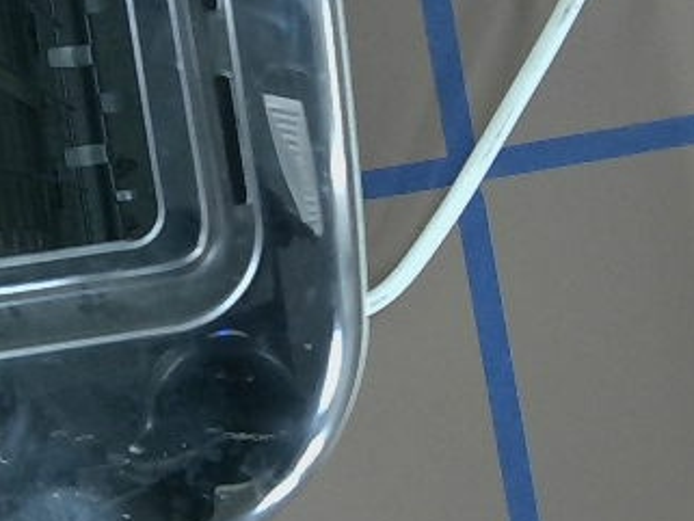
Prompt: Tell me the distance from the viewpoint to the spot at (485,295).
Response: 13.8 inches.

Prompt: Could you work out the distance between the spot at (299,450) and the spot at (279,258)?
Response: 1.2 inches.

Prompt: Check: the spot at (279,258) nearer than 5 inches to camera? Reply YES or NO.
Response: NO.

Prompt: Of the spot at (511,234) and the spot at (316,247), which has the smaller depth?
Response: The spot at (316,247).

Prompt: Need depth of the spot at (299,450) from the camera.
Response: 6.4 inches.

Prompt: Say which is nearer to the lens: the spot at (130,342) or the spot at (433,55).
Response: The spot at (130,342).

